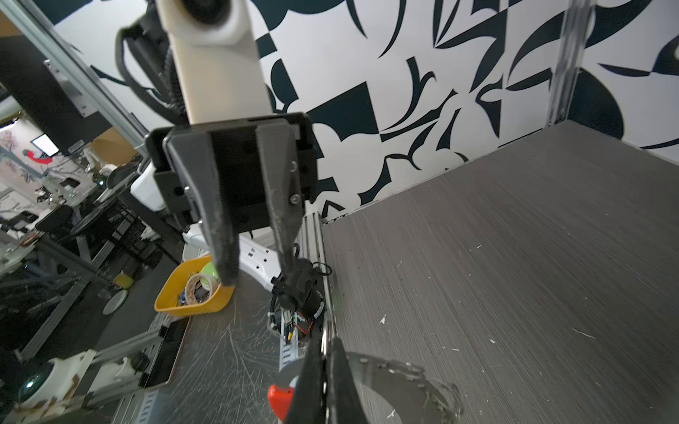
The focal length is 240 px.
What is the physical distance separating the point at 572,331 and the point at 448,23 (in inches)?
23.33

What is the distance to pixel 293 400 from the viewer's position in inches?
2.62

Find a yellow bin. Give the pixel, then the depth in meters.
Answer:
[191,293], 0.675 meters

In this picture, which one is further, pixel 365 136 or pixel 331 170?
pixel 331 170

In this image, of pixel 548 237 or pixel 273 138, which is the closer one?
pixel 273 138

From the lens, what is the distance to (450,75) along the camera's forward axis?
1.941 ft

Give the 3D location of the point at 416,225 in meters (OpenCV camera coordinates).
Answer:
(0.232, 0.027, 0.594)

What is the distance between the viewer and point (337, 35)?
20.25 inches

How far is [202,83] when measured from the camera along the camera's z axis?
0.427 ft

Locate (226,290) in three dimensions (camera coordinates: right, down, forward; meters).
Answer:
(-0.268, 0.199, 0.662)

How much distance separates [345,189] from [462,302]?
43.8 cm

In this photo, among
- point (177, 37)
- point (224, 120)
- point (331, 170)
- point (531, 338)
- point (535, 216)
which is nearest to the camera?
point (177, 37)

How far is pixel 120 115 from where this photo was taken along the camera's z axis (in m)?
0.548

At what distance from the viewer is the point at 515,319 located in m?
0.390

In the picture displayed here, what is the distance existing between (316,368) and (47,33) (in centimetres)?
75.3

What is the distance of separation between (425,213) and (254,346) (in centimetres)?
51.1

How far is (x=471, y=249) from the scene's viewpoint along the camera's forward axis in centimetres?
49.5

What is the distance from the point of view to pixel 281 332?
0.543m
